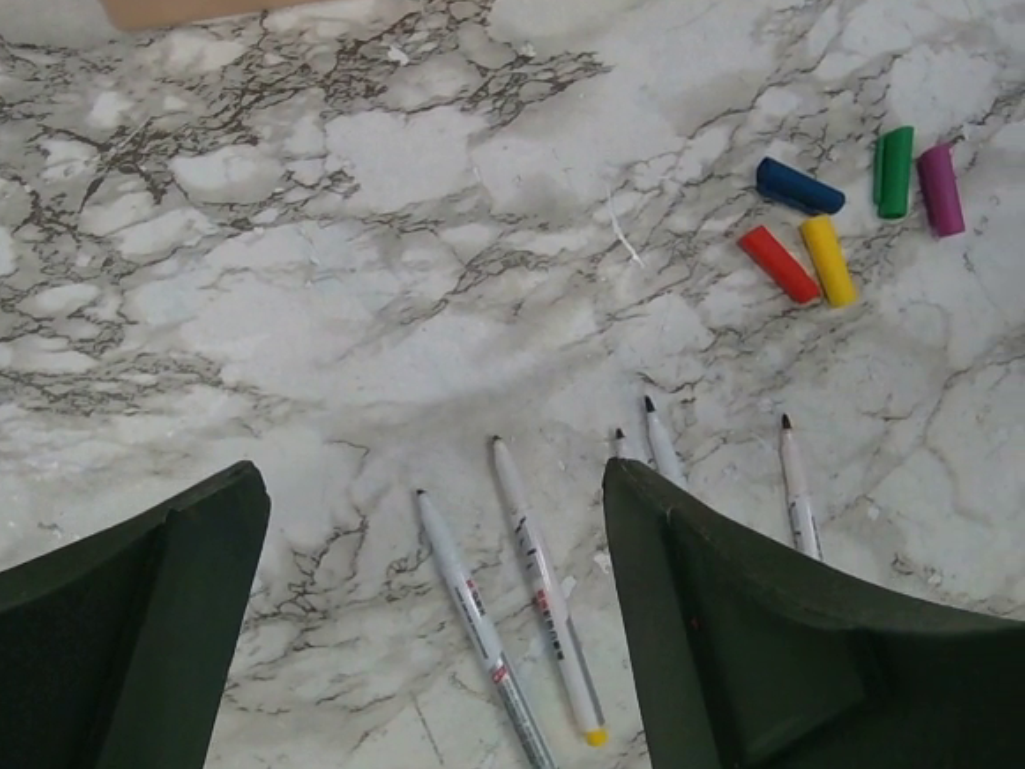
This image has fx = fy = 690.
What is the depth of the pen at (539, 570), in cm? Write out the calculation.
Actual size ≈ 13.0 cm
Edge pixels: (494, 440), (600, 745)
Apparent size = √((600 − 494)² + (745 − 440)²) = 323 px
Depth = focal length × actual size ÷ apparent size = 690 × 13.0 ÷ 323 = 27.8 cm
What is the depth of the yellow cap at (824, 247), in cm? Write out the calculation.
Actual size ≈ 4.2 cm
Edge pixels: (812, 217), (846, 304)
Apparent size = √((846 − 812)² + (304 − 217)²) = 93 px
Depth = focal length × actual size ÷ apparent size = 690 × 4.2 ÷ 93 = 31.2 cm
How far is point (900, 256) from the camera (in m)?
0.324
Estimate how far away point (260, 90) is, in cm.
26.6
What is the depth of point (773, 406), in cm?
30.6
